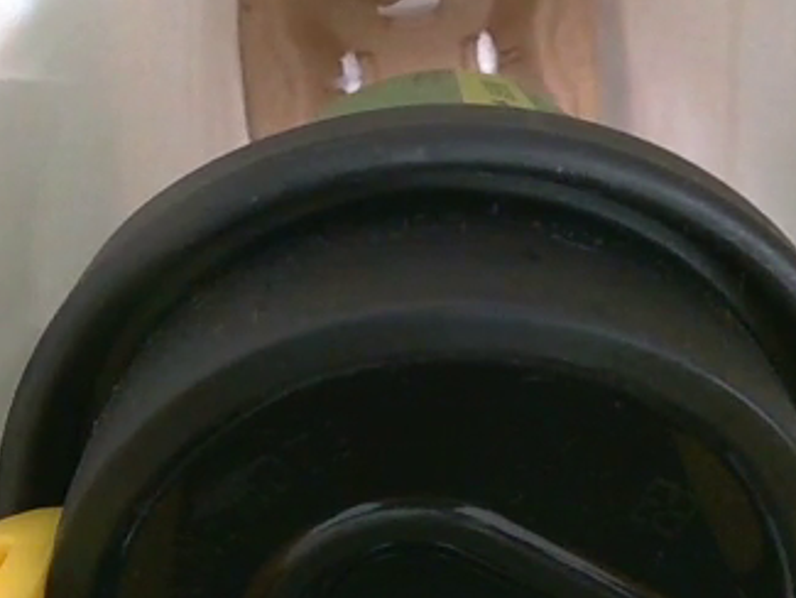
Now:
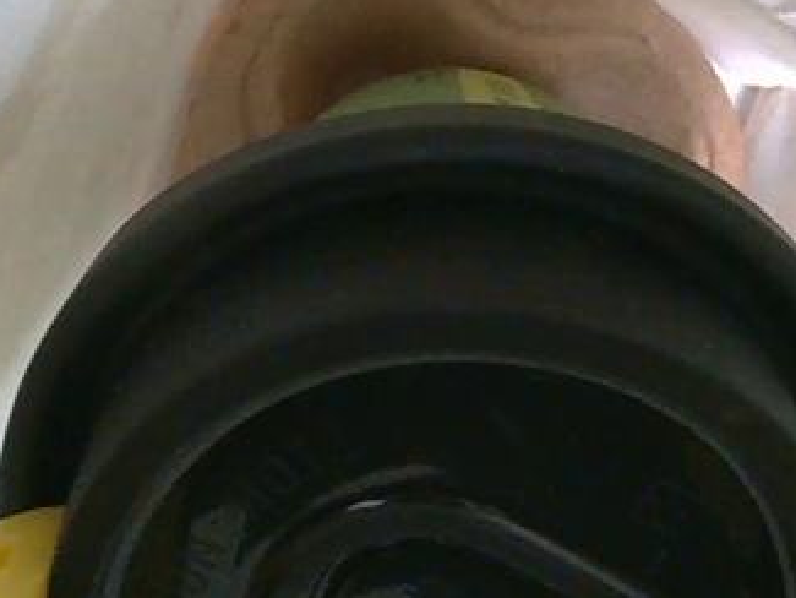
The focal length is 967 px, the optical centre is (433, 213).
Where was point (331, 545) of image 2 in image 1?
on the gripper
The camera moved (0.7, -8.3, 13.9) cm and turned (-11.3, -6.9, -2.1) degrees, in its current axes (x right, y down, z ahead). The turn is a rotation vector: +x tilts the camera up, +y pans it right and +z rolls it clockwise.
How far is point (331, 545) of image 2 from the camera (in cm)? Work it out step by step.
In image 1: it moves with the camera, so can't triangulate
Estimated depth ≈ 7.5 cm
